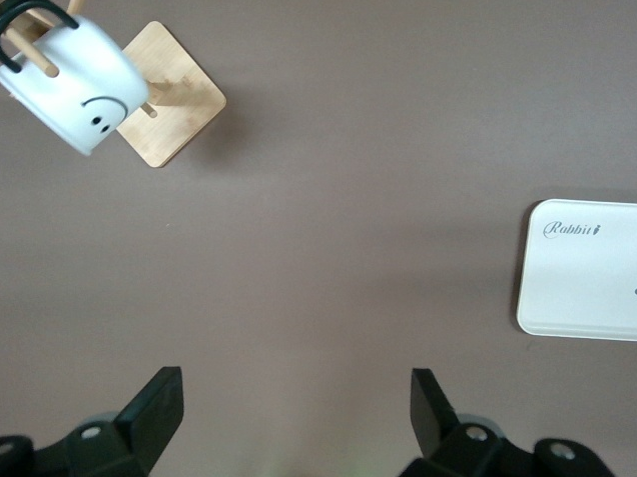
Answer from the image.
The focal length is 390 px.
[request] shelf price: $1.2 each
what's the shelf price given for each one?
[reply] it's $1.2 each.
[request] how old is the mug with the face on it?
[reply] there's no way to tell its age from the photo.
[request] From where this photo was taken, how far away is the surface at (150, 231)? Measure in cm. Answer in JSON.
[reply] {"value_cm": 63.2}
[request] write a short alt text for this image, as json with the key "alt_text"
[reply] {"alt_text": "view down at a plain grey-brown surface with a mug on a wooden rack, a white rounded item at the right and black gripper fingers at the bottom"}
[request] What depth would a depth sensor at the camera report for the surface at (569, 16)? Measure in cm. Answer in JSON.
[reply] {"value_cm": 56.6}
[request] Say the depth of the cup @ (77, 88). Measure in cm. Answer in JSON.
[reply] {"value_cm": 32.4}
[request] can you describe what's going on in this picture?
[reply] it's a view of a mostly empty grey-brown surface, with two black gripper fingers reaching in from the bottom. a white mug with a smiley face hangs on a wooden stand in the top left corner. on the right there's a flat white item with rounded corners, partly cut off by the edge.
